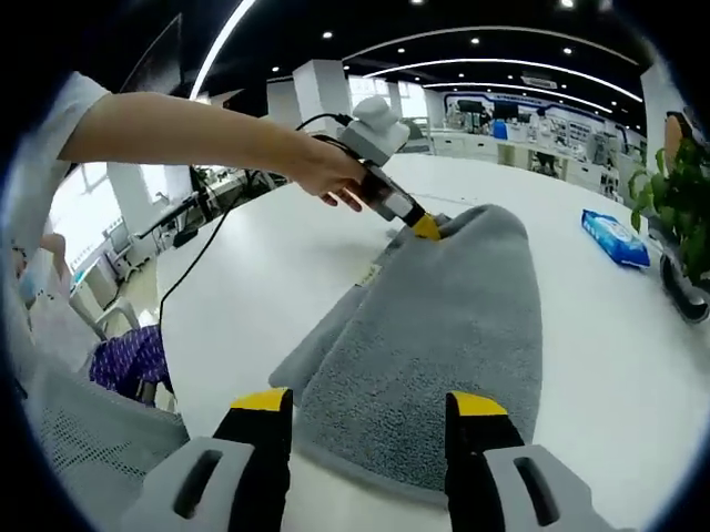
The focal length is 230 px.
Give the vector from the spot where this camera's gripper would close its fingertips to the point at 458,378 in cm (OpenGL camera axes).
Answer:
(5.5, -1.2, -1.8)

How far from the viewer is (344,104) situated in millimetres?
3153

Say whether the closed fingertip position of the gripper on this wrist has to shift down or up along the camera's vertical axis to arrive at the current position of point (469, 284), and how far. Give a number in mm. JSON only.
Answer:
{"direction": "up", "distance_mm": 55}

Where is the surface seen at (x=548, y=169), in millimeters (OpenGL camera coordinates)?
(3450, 2156, -2994)

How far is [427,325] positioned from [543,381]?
0.114m

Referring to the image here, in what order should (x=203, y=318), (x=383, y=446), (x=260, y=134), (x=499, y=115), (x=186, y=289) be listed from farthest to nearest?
(x=499, y=115)
(x=186, y=289)
(x=203, y=318)
(x=260, y=134)
(x=383, y=446)

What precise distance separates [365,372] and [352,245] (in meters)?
0.225

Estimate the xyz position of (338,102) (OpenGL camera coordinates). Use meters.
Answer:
(-0.440, 3.059, -3.070)

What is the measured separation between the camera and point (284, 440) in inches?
2.58

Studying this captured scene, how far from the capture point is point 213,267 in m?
0.371

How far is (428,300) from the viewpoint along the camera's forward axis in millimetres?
206

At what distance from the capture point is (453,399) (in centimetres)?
8.9

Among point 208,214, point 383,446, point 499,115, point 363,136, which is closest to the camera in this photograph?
point 383,446

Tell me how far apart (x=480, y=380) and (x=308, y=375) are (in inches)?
5.04

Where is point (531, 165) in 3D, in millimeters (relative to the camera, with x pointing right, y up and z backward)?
(3101, 2193, -3124)

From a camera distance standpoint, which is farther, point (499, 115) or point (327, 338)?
point (499, 115)

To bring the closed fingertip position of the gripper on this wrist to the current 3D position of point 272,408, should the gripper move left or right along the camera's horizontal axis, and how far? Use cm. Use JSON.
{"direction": "left", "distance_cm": 4.9}

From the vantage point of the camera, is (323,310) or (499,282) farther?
(323,310)

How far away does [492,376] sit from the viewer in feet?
0.460

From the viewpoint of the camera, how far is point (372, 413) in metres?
0.134

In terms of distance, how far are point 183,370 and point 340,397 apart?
0.193 metres

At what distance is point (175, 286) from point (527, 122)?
606.9 centimetres

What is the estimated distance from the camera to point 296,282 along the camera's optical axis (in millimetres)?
292

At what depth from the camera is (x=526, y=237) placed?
25.7 centimetres

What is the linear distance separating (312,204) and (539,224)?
515mm

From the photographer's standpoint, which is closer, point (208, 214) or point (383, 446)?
point (383, 446)

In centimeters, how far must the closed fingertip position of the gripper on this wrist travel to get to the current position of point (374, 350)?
4.6
